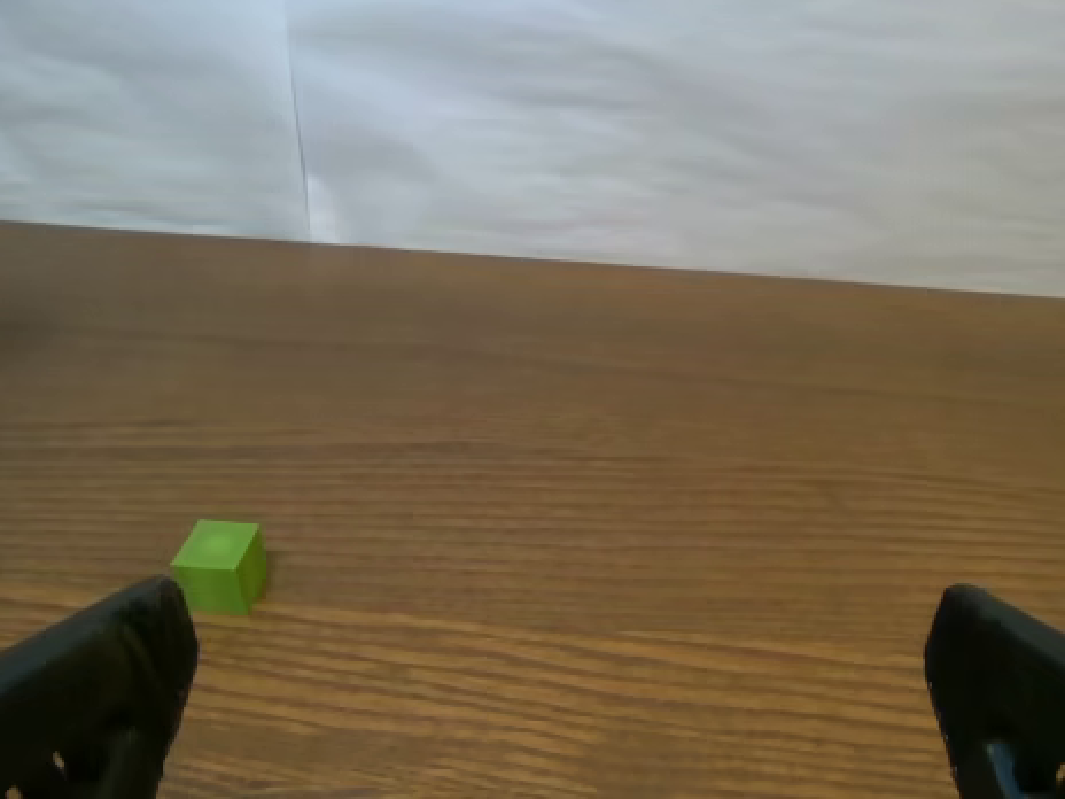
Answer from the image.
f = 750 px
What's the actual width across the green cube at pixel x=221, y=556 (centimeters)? 3.5 centimeters
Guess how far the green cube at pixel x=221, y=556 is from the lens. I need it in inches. 12.0 inches
